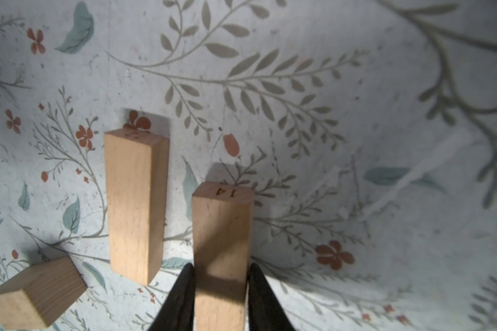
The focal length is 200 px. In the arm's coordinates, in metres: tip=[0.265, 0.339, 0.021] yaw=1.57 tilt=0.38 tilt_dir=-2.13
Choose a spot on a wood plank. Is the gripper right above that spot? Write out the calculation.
Wood plank: at (221, 203)
Going straight down, the gripper lands at: (220, 274)
Gap right in the image ≈ 0.003 m
Gap up in the image ≈ 0.038 m
Image right, in the arm's axes = (cos(yaw), sin(yaw)) = (cos(1.57), sin(1.57)) = (0.001, 1.000)
Image up, in the arm's axes = (-sin(yaw), cos(yaw)) = (-1.000, 0.001)
Move = gap right · image right + gap up · image up = 0.003 · (0.001, 1.000) + 0.038 · (-1.000, 0.001) = (-0.038, 0.003) m
Target = tip + move = (0.265, 0.339) + (-0.038, 0.003) = (0.227, 0.342) m
Length of the move = √((-0.038)² + 0.003²) = 0.038 m
Lined up (within 0.02 m)? 0.038 ≥ 0.02, so no
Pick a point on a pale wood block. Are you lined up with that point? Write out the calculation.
Pale wood block: at (136, 151)
Going straight down, the gripper lands at: (220, 274)
Gap right in the image ≈ -0.034 m
Gap up in the image ≈ 0.056 m
Image right, in the arm's axes = (cos(yaw), sin(yaw)) = (cos(1.57), sin(1.57)) = (0.001, 1.000)
Image up, in the arm's axes = (-sin(yaw), cos(yaw)) = (-1.000, 0.001)
Move = gap right · image right + gap up · image up = -0.034 · (0.001, 1.000) + 0.056 · (-1.000, 0.001) = (-0.056, -0.034) m
Target = tip + move = (0.265, 0.339) + (-0.056, -0.034) = (0.209, 0.305) m
Length of the move = √((-0.056)² + (-0.034)²) = 0.066 m
Lined up (within 0.02 m)? 0.066 ≥ 0.02, so no
